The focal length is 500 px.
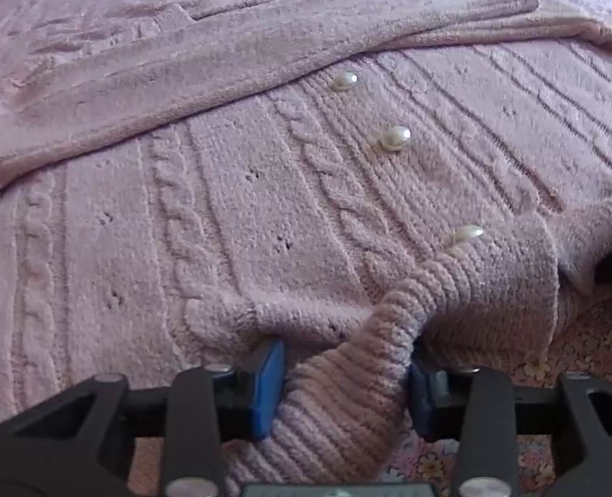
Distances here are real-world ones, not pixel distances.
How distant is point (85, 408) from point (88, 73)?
1.003ft

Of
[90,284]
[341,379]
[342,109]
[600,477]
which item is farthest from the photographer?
[342,109]

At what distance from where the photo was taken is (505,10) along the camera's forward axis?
1.047 feet

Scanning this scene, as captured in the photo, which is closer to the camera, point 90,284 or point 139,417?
point 139,417

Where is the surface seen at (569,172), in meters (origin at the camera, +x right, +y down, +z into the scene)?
(0.121, -0.034, 0.207)

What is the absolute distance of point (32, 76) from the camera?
366 millimetres

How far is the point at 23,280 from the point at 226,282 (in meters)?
0.095

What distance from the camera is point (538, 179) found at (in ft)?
0.670

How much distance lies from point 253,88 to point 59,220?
130 millimetres

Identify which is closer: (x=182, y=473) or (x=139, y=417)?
(x=182, y=473)

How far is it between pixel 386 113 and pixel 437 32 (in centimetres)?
11.0

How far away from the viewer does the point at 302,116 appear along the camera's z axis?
0.253 m

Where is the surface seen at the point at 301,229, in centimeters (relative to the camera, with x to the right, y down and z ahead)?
(-0.2, -0.7, 19.5)

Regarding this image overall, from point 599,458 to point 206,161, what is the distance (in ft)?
0.689

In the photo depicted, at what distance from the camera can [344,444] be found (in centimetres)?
11.6

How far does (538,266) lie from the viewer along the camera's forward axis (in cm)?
13.6

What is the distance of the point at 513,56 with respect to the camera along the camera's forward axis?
0.952ft

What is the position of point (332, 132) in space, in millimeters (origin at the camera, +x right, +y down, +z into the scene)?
(13, -56, 239)

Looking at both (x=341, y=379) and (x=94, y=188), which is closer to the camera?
(x=341, y=379)

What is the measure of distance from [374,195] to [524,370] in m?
0.094

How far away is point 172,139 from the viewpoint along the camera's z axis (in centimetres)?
25.4

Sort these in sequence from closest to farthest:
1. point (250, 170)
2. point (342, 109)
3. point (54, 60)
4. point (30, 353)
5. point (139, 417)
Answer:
point (139, 417) → point (30, 353) → point (250, 170) → point (342, 109) → point (54, 60)

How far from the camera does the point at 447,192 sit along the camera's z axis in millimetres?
201
